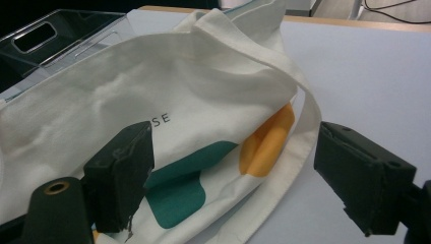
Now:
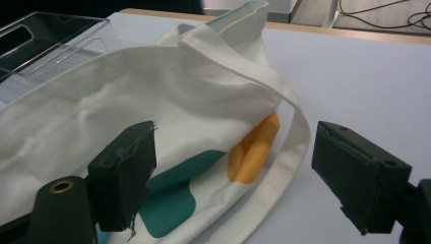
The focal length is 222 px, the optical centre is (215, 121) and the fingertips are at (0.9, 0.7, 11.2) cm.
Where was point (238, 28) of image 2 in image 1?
[252, 17]
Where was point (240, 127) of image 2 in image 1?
[253, 118]
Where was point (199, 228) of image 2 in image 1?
[208, 220]
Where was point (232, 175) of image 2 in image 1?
[243, 168]
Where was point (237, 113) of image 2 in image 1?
[250, 104]
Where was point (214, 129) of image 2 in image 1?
[227, 120]
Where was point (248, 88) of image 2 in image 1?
[261, 78]
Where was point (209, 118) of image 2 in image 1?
[222, 109]
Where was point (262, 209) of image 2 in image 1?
[272, 200]
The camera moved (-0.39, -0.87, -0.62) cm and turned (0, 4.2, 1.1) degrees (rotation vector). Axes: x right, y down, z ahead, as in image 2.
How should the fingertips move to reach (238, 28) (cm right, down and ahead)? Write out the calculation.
In image 1: (252, 17)
Lens distortion: small
Without the rotation = (252, 17) rotated by (0, -4.2, -1.1) degrees = (233, 17)
Shift in y = 17 - 28 = -11 px
Pixels from centre = 17 - 121 = -104 px
Depth = (focal length × move down - pixels from centre × move ahead) / shift = (222 × (-0.87) - (-104) × (-0.62)) / (-11) = (-193.14 - 64.48) / (-11) = -257.62 / (-11) = 23.4 cm
Right of the camera = (x - centre x) × depth / focal length = (238 - 215) × 23.4 / 222 = 2.4 cm
Down from the camera = (y - centre y) × depth / focal length = (28 - 121) × 23.4 / 222 = -9.8 cm
From the fingertips = (right, down, depth) - fingertips = (2.4, -9.8, 23.4) - (0.9, 0.7, 11.2) = (1.5, -10.5, 12.2) cm
If I closed now, would that point be between the fingertips? no
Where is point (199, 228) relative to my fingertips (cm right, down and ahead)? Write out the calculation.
In image 1: (208, 220)
Lens distortion: small
Without the rotation = (208, 220) rotated by (0, -4.2, -1.1) degrees = (194, 221)
Shift in y = 221 - 228 = -7 px, too small to triangulate
Estimated depth ≈ 19.4 cm
Right of the camera = (x - centre x) × depth / focal length = (199 - 215) × 19.4 / 222 = -1.4 cm
Down from the camera = (y - centre y) × depth / focal length = (228 - 121) × 19.4 / 222 = 9.4 cm
From the fingertips = (right, down, depth) - fingertips = (-1.4, 9.4, 19.4) - (0.9, 0.7, 11.2) = (-2.3, 8.7, 8.2) cm
If I closed now, would that point be between the fingertips? no
